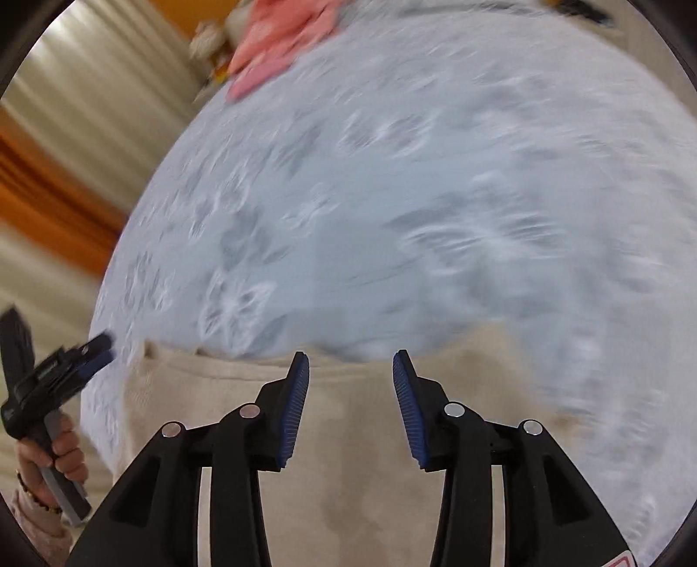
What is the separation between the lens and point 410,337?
0.20m

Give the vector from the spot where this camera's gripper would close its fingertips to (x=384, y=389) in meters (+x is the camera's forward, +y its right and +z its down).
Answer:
(0.058, 0.024, 0.033)

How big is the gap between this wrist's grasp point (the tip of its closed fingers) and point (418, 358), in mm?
82

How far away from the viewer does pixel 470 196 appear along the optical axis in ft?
0.75

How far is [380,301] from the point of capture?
0.23 meters

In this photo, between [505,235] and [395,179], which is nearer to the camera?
[505,235]

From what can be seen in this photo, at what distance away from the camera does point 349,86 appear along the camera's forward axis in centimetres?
41.3

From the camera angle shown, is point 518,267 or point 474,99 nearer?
point 518,267

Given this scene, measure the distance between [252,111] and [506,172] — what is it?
0.64 metres

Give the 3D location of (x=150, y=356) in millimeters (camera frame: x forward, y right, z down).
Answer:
(311, -296, 93)

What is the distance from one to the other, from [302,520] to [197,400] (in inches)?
6.87

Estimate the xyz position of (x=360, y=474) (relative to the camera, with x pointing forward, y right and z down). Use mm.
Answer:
(169, 8, 134)

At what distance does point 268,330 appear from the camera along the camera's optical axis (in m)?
0.25

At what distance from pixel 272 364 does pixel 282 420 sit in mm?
167

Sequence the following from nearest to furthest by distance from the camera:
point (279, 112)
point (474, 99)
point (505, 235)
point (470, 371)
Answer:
point (470, 371) → point (505, 235) → point (474, 99) → point (279, 112)

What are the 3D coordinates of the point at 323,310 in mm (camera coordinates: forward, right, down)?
(242, -25, 15)

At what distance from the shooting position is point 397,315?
0.22 metres

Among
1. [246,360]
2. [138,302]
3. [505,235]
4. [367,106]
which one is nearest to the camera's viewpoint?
[505,235]

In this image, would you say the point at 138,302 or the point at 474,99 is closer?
the point at 474,99

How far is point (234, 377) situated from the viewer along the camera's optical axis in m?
0.24

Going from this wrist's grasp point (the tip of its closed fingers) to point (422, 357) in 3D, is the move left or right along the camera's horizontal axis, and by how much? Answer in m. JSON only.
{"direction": "right", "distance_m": 0.053}

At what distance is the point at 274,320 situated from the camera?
0.26 meters

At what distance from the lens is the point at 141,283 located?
43.2 cm

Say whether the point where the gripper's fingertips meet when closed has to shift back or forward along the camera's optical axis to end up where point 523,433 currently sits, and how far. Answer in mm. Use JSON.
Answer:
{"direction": "back", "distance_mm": 68}

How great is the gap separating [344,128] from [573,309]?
36.9 centimetres

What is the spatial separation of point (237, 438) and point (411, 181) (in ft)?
0.89

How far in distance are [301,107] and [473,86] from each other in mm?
330
